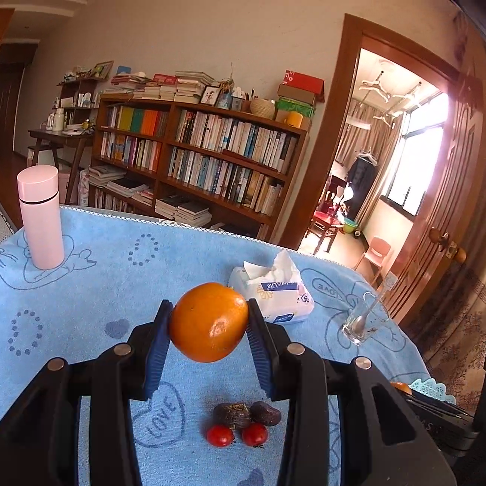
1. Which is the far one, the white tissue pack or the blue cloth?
the white tissue pack
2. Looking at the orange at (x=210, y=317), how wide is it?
3.6 cm
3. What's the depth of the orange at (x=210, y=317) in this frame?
10.4 cm
